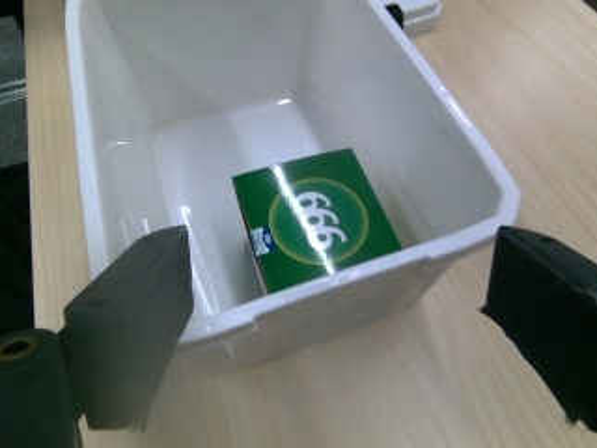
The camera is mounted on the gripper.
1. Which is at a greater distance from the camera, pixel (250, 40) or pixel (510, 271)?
Pixel (250, 40)
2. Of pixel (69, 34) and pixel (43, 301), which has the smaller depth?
Pixel (69, 34)
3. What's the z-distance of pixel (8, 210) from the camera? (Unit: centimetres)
40.8 cm
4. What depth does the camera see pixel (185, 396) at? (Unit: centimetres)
25.3 cm
